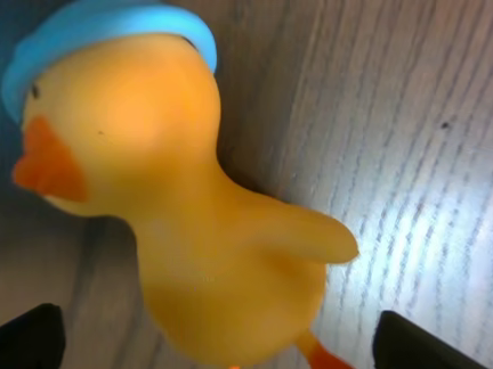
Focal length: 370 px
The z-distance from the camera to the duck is 7.5 centimeters.
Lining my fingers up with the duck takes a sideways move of 2.1 centimeters left.
